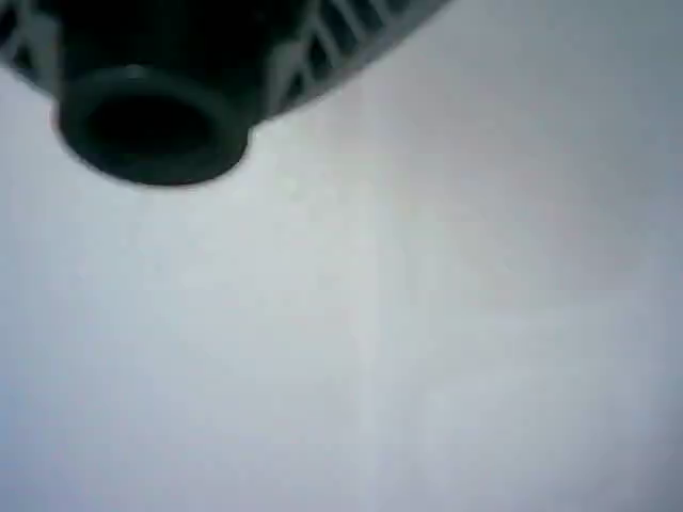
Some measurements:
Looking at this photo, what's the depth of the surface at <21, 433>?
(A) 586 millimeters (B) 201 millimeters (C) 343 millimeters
(B) 201 millimeters
